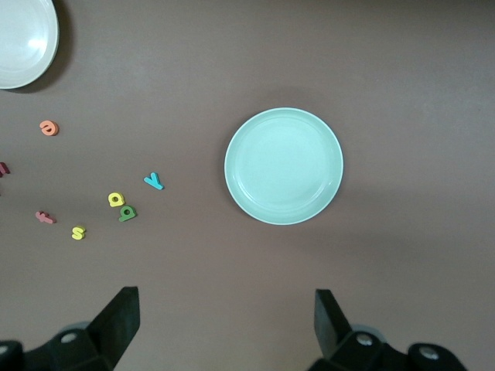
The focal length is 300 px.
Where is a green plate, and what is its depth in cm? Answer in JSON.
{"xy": [284, 161], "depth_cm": 51.9}
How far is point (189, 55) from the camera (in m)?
0.492
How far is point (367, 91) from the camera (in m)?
0.497
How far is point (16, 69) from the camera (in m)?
0.494
